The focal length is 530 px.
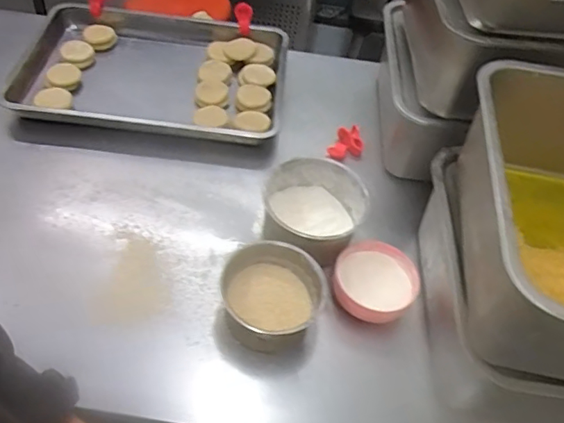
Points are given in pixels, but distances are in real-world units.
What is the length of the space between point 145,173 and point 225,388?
1.170 ft

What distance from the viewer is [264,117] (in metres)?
0.92

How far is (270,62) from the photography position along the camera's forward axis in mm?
1009

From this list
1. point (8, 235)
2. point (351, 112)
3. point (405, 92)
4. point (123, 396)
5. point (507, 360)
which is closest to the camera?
point (507, 360)

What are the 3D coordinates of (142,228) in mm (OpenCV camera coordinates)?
(-207, 26, 771)

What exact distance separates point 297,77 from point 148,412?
0.64m

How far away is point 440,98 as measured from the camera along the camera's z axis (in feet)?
2.54

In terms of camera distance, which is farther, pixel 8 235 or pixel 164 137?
pixel 164 137

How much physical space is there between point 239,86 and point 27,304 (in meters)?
0.52

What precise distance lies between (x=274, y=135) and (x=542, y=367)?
51.2 cm

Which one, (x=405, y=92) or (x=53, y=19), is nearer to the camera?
(x=405, y=92)

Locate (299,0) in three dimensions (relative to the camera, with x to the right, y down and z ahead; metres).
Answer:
(0.058, -0.699, 1.741)

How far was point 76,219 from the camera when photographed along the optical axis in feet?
2.53

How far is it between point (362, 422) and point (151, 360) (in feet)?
0.90

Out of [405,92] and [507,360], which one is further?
[405,92]

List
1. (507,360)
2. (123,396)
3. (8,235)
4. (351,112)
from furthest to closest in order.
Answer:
(351,112) > (8,235) > (123,396) > (507,360)

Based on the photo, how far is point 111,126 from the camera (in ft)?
2.80

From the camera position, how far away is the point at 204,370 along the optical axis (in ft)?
2.19

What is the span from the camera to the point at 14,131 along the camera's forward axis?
33.29 inches

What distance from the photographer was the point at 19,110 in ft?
2.73

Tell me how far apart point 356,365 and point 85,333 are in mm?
354

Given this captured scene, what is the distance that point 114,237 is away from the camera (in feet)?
2.49

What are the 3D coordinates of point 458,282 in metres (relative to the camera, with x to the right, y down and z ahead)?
(0.200, 0.080, 0.614)
